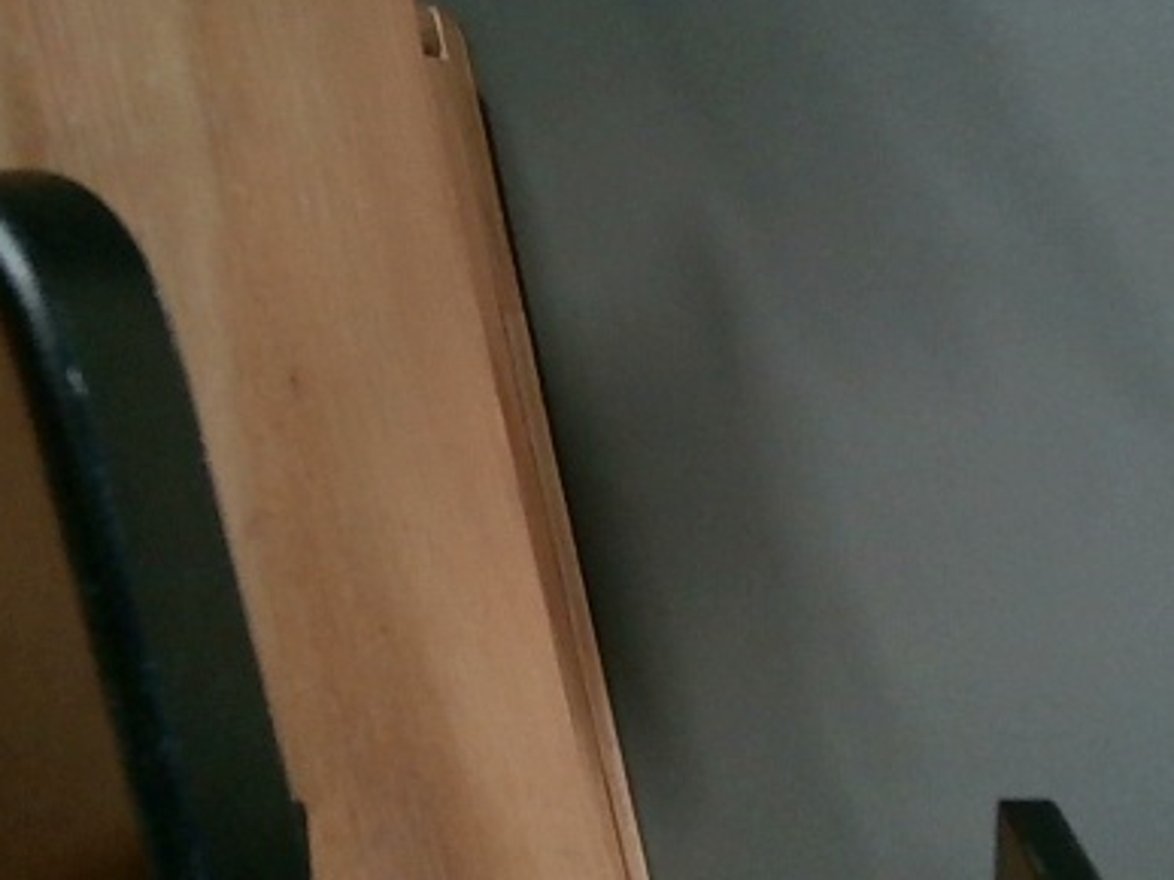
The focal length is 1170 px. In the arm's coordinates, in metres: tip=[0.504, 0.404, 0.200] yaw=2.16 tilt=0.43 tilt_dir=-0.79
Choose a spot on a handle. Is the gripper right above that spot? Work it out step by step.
Handle: at (86, 450)
Going straight down, the gripper lands at: (978, 459)
Error right in the picture ~ -0.022 m
Error up in the picture ~ 0.060 m
Picture right, in the arm's axes = (cos(yaw), sin(yaw)) = (cos(2.16), sin(2.16)) = (-0.556, 0.831)
Picture up, in the arm's axes = (-sin(yaw), cos(yaw)) = (-0.831, -0.556)
Move = error right * picture right + error up * picture up = -0.022 * (-0.556, 0.831) + 0.060 * (-0.831, -0.556) = (-0.038, -0.052) m
Target = tip + move = (0.504, 0.404) + (-0.038, -0.052) = (0.466, 0.352) m
Distance to move = sqrt((-0.038)**2 + (-0.052)**2) = 0.064 m
Lined up (within 0.02 m)? 0.064 >= 0.02, so no
